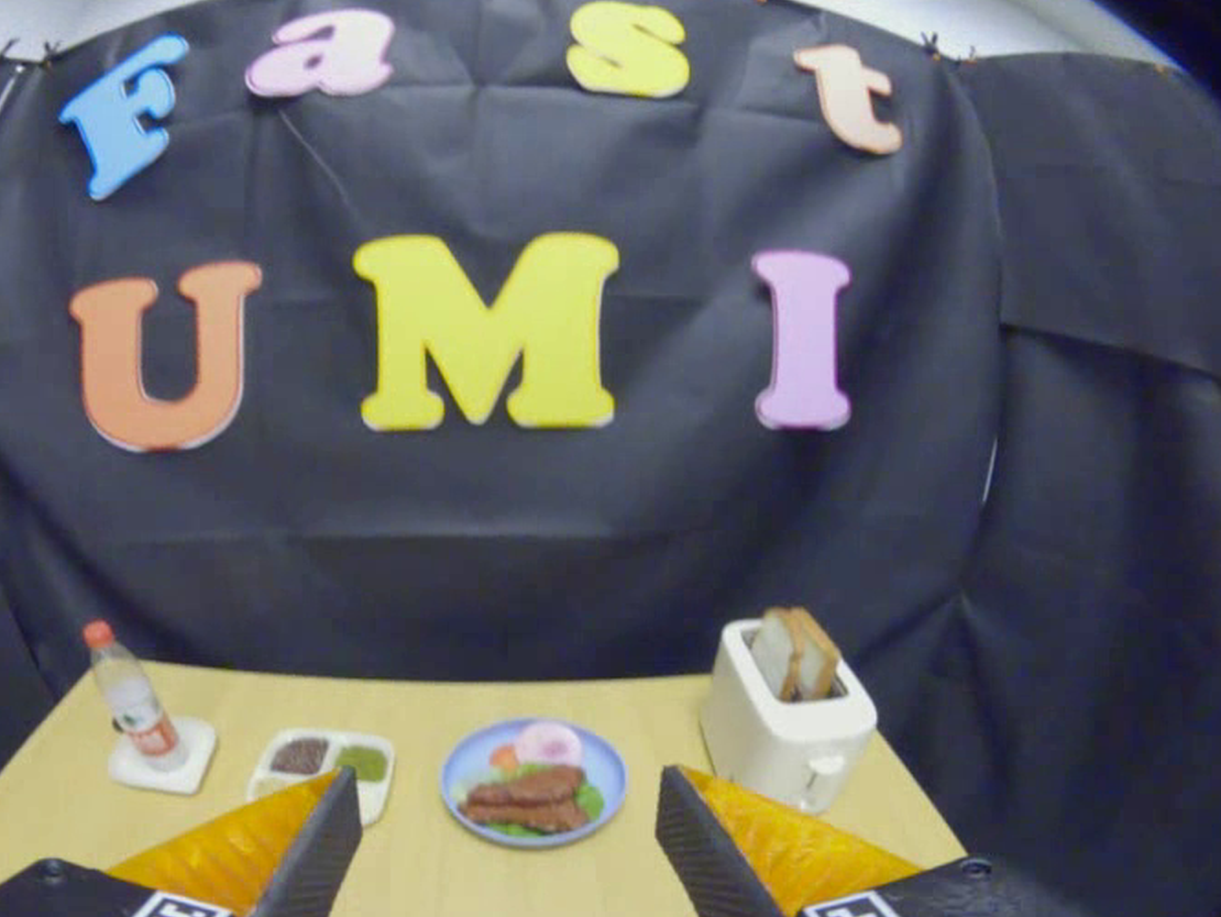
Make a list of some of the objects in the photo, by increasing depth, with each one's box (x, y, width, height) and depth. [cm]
1. white toaster: [700, 618, 176, 196], 48.4 cm
2. plastic bottle: [84, 620, 105, 150], 51.3 cm
3. bread slice: [783, 607, 59, 95], 56.1 cm
4. brown meat: [469, 767, 116, 38], 56.9 cm
5. bread slice: [750, 607, 49, 95], 60.2 cm
6. blue plate: [440, 717, 187, 132], 62.4 cm
7. orange letter: [70, 260, 190, 193], 69.2 cm
8. yellow letter: [354, 233, 264, 198], 76.6 cm

